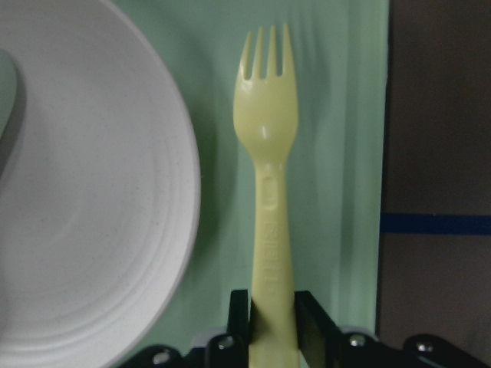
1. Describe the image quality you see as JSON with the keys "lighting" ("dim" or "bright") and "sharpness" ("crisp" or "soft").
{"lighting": "dim", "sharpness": "soft"}
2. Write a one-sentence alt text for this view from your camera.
A yellow fork lies over a pale green tray next to a round white plate, with black gripper fingers at its handle.
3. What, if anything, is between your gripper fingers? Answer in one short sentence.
The handle of a yellow fork is between my gripper fingers.
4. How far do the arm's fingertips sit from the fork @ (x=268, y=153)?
I'd put it at 73 mm.
